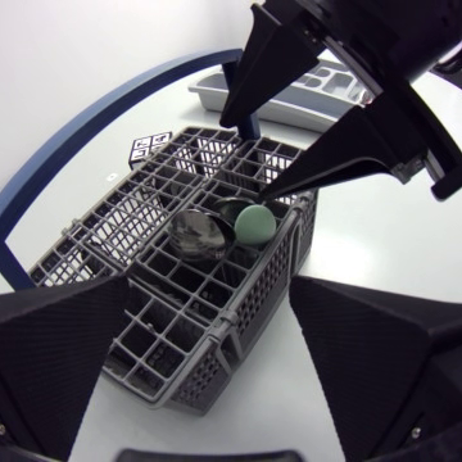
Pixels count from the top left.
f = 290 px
Q: For a two-finger grasp, how wide is the green-handled utensil?
A: About 2.5 centimeters
Q: How distant is the green-handled utensil at [254, 225] from the metal spoon at [199, 234]?
A: About 3.1 centimeters
